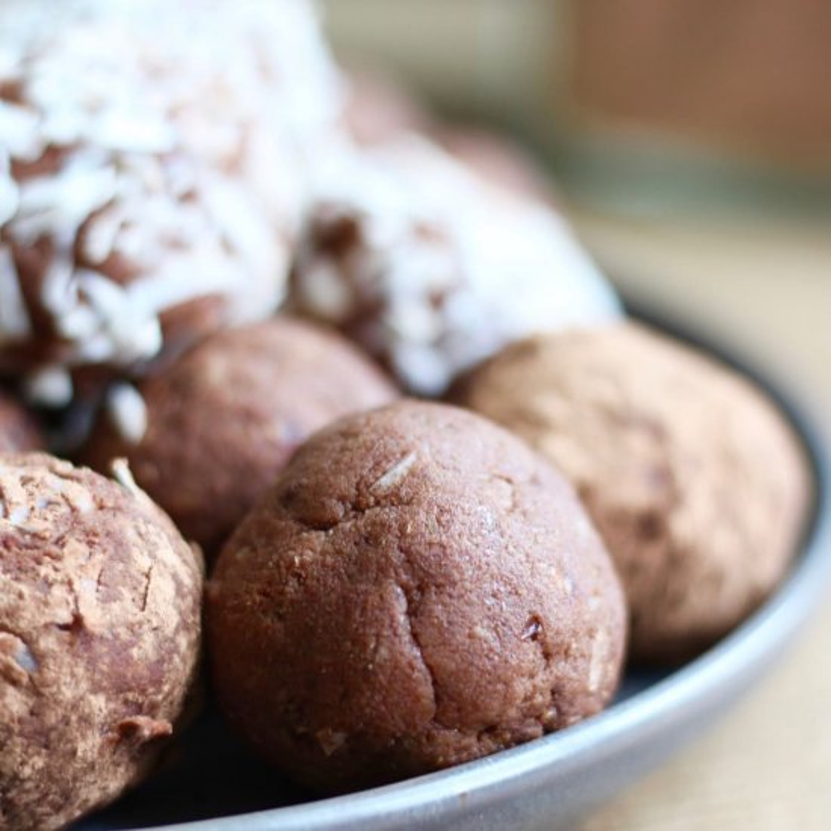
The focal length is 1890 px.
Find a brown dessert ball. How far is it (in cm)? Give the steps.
Location: (413, 602)
Edges: (213, 665), (600, 541)
Size in the image = sqrt((600 - 213)^2 + (665 - 541)^2) = 406 px
True size: about 3.3 cm
Depth = focal length * true size / size in the image = 1890 * 3.3 / 406 = 15.4 cm
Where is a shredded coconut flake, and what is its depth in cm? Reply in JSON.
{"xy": [127, 413], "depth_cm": 17.3}
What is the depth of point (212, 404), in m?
0.172
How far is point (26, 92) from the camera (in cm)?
17.1
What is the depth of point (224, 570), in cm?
15.6
